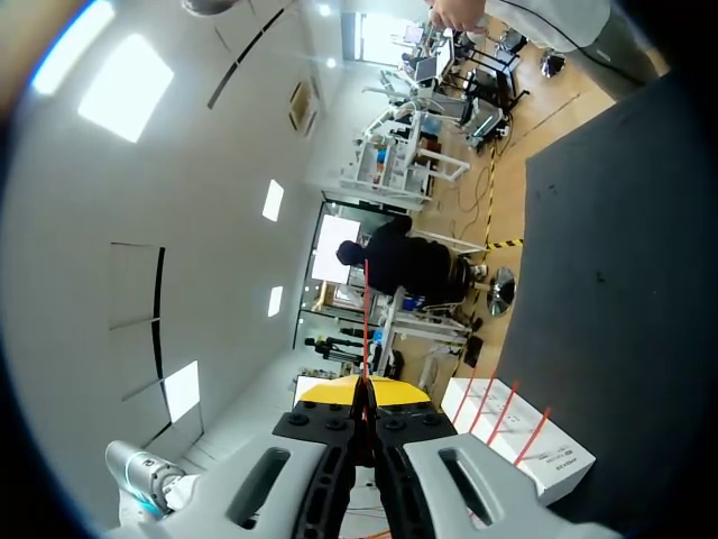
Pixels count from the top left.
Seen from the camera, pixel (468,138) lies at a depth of 2.203 meters.
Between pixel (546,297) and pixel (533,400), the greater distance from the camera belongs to pixel (546,297).
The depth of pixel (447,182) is 3.281 meters.
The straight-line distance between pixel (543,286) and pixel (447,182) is 3.427 meters.
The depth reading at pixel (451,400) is 0.342 meters.
